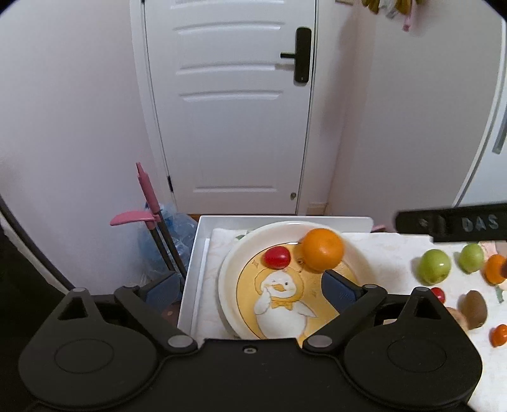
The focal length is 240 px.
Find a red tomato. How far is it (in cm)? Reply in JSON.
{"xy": [277, 258], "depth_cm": 29.6}
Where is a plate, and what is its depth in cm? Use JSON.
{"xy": [298, 315], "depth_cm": 26.1}
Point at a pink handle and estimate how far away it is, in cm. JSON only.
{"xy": [143, 177], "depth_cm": 39.1}
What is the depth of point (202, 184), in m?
1.338
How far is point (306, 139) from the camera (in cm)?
113.9
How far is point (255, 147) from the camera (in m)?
1.177
